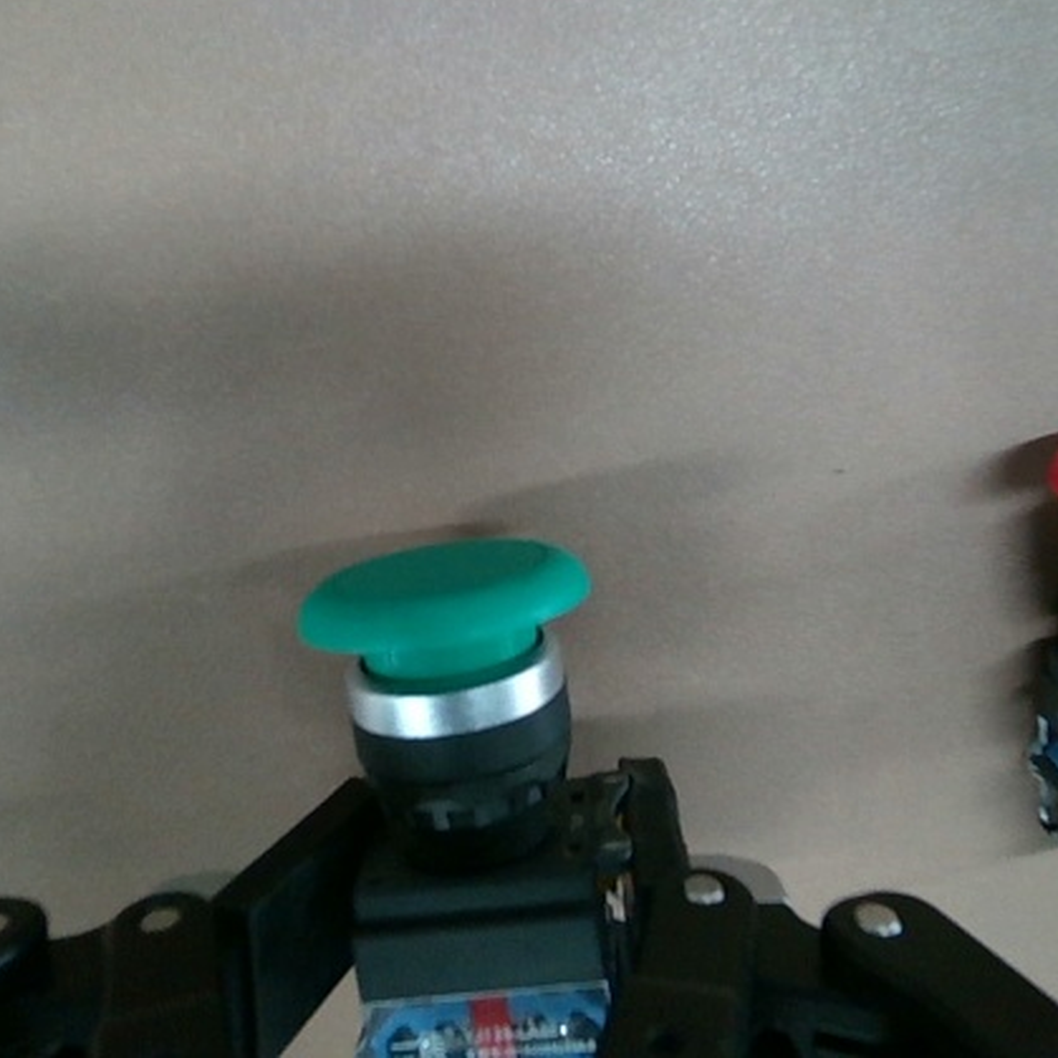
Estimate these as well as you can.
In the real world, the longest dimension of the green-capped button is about 1.4 inches.
